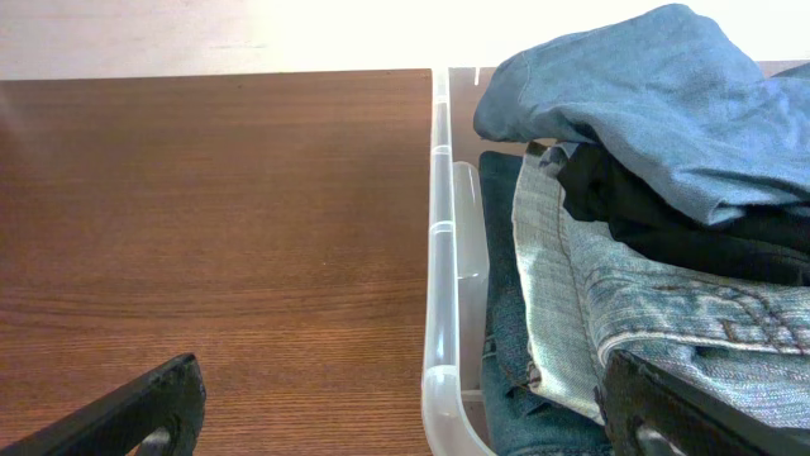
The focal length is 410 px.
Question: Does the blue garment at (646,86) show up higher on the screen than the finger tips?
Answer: yes

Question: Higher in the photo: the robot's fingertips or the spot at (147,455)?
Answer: the robot's fingertips

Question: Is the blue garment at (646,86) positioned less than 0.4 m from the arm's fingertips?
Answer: yes

